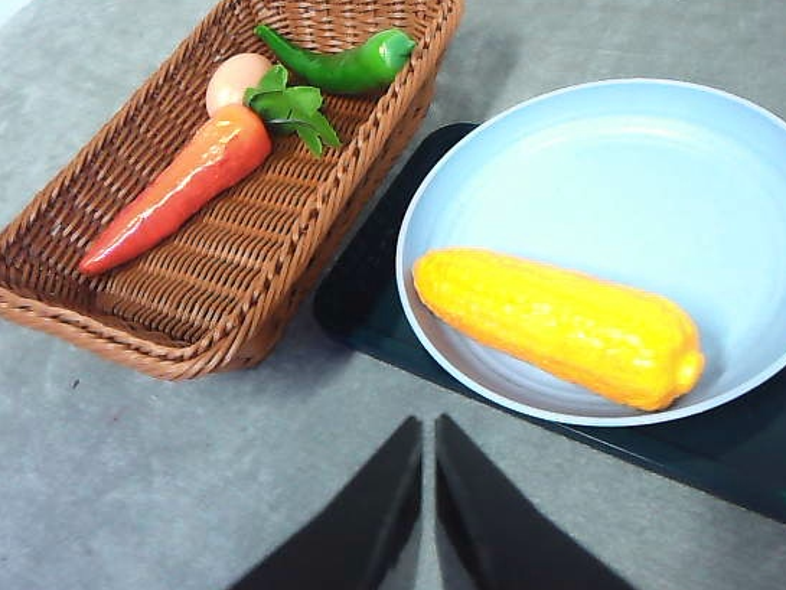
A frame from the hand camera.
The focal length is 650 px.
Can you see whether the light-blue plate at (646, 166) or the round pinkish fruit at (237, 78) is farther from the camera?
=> The round pinkish fruit is deeper.
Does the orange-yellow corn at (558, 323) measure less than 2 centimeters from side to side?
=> Nope
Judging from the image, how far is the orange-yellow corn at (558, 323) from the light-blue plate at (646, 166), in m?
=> Approximately 0.127 meters.
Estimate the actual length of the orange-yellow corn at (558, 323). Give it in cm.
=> It measures roughly 12.9 centimeters.
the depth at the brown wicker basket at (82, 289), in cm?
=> About 38.4 centimeters from the camera.
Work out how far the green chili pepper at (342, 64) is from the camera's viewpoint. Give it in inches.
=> 16.0 inches, roughly.
